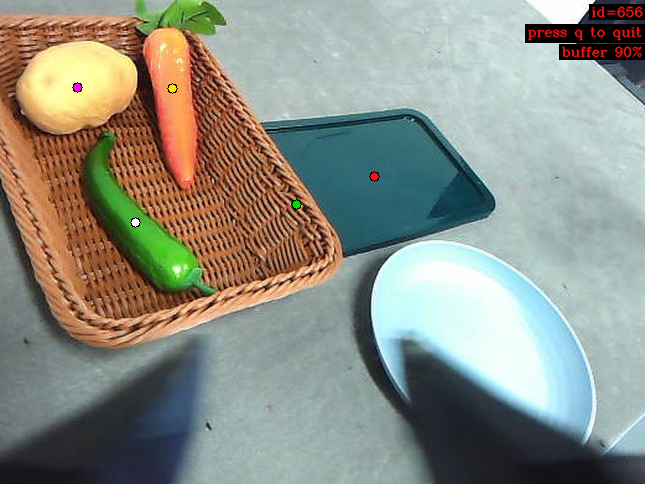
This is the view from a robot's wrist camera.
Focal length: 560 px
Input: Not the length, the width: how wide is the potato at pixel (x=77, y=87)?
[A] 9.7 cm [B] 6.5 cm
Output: [B] 6.5 cm
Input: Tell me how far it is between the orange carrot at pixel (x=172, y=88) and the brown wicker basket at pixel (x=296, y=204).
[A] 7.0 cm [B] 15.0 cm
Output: [B] 15.0 cm
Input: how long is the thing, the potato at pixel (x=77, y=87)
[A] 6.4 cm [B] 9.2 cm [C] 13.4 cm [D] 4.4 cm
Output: [B] 9.2 cm
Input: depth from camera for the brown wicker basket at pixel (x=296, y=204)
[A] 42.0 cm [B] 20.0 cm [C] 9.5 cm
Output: [A] 42.0 cm
